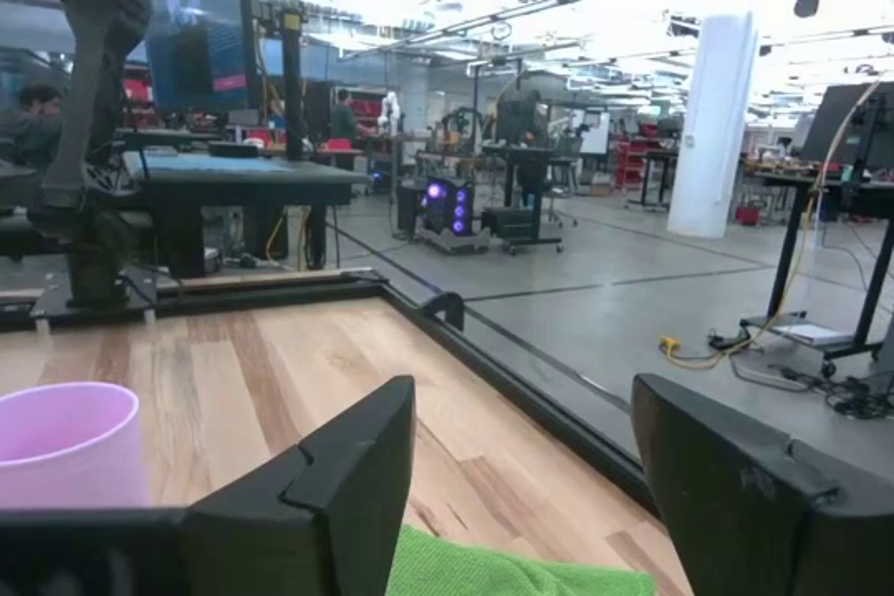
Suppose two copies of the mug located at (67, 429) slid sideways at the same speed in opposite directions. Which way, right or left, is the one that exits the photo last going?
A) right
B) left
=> A
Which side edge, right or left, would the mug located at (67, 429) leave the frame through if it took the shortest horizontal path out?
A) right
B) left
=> B
